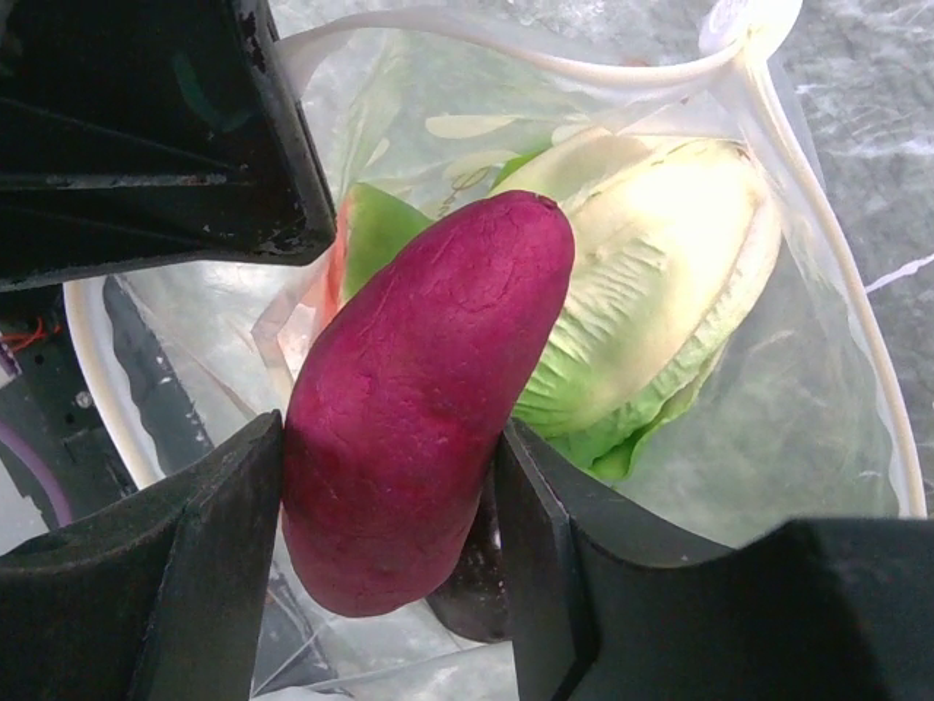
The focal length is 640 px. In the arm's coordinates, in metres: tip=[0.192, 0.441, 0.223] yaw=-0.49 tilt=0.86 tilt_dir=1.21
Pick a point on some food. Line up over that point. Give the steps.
Food: pixel (422, 358)
Going straight down, the gripper lands at: (394, 427)
Error right in the image: about 0.011 m
Error up in the image: about 0.017 m
Image right, in the arm's axes = (cos(yaw), sin(yaw)) = (cos(-0.49), sin(-0.49)) = (0.882, -0.471)
Image up, in the arm's axes = (-sin(yaw), cos(yaw)) = (0.471, 0.882)
Move = error right * image right + error up * image up = 0.011 * (0.882, -0.471) + 0.017 * (0.471, 0.882) = (0.018, 0.010) m
Goal = tip + move = (0.192, 0.441) + (0.018, 0.010) = (0.210, 0.451) m
Distance to move = sqrt(0.018^2 + 0.010^2) = 0.021 m
Lined up to begin with (within 0.02 m)? 0.021 >= 0.02, so no
